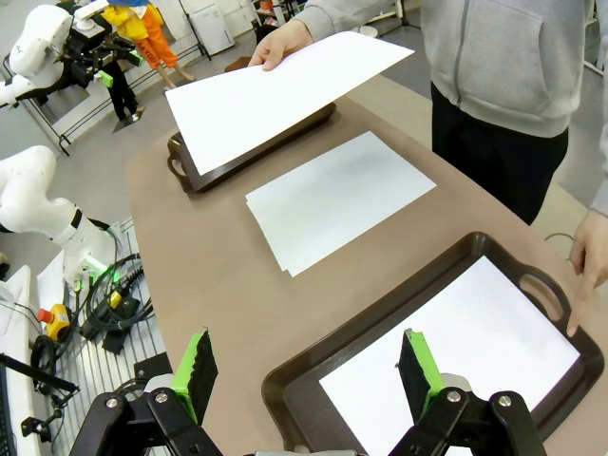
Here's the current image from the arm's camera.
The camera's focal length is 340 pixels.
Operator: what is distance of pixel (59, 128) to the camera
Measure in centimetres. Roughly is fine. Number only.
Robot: 340
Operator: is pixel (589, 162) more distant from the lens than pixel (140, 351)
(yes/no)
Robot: yes
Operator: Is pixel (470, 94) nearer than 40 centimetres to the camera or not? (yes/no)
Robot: no
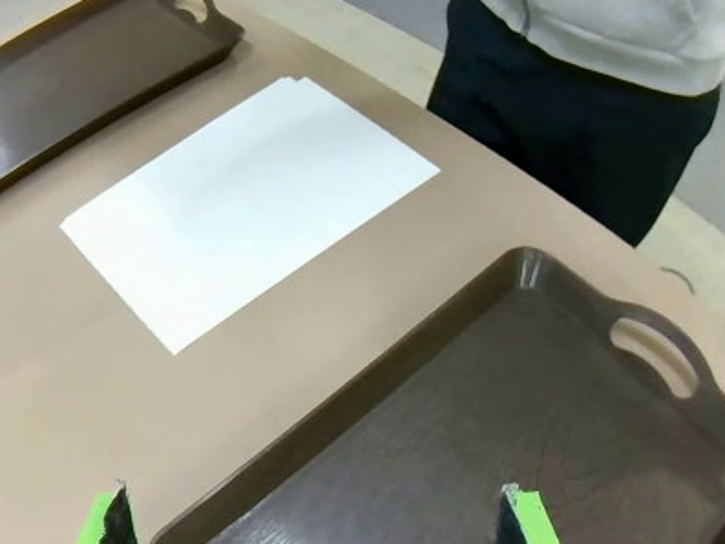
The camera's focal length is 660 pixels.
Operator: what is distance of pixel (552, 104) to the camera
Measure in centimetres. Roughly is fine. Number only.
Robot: 72
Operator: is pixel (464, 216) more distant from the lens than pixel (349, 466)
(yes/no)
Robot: yes
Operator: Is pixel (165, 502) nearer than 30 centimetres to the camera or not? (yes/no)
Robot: no
